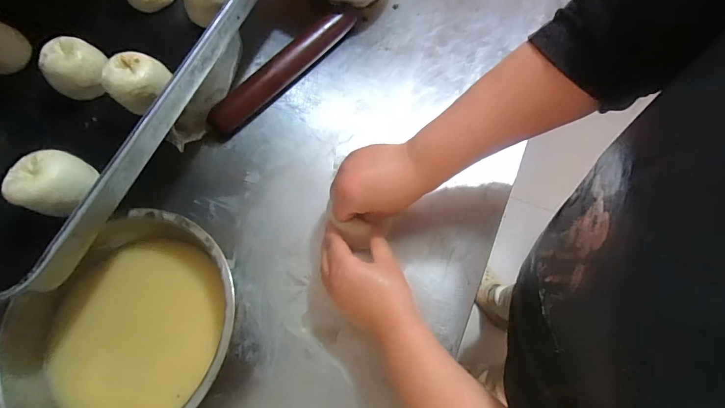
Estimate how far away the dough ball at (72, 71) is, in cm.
39.7
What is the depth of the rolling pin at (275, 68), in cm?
52.4
